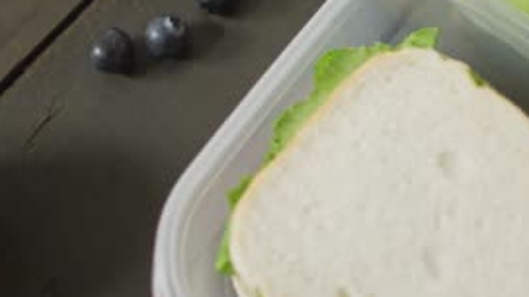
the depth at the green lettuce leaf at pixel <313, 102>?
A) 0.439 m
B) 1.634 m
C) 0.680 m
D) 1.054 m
A) 0.439 m
